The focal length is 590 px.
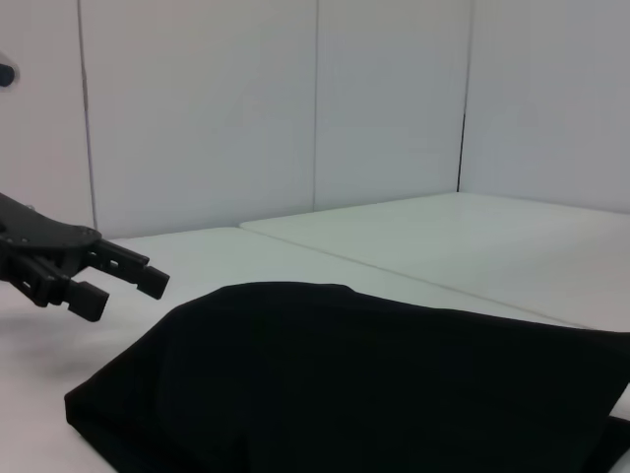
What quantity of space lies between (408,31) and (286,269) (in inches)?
24.79

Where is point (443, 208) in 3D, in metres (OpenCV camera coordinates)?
(0.230, -0.054, 1.119)

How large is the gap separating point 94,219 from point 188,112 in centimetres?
20.2

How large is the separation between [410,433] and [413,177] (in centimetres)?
91.8

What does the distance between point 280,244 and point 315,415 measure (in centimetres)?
47.4

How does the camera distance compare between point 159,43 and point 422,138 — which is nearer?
point 159,43

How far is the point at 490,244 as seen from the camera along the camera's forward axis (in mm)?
831

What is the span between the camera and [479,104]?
1237mm

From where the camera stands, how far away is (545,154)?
1.15m

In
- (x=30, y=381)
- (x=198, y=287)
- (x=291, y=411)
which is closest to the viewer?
(x=291, y=411)

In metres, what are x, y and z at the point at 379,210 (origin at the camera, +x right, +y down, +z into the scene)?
(0.107, -0.049, 1.087)

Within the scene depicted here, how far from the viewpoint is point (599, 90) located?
3.460 ft

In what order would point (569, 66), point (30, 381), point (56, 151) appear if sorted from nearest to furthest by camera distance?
point (30, 381), point (56, 151), point (569, 66)

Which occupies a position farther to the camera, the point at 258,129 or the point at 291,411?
the point at 258,129

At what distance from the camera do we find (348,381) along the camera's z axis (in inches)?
15.67

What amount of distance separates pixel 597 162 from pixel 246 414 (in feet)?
3.06

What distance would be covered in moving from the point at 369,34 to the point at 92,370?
80.9 cm

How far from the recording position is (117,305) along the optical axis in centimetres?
57.1

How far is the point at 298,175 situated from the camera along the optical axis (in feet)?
3.38

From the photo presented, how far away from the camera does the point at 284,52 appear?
3.139 feet

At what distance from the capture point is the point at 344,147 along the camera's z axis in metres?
1.08

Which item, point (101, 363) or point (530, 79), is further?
point (530, 79)

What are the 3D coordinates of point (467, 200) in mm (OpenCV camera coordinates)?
(295, -75, 1208)
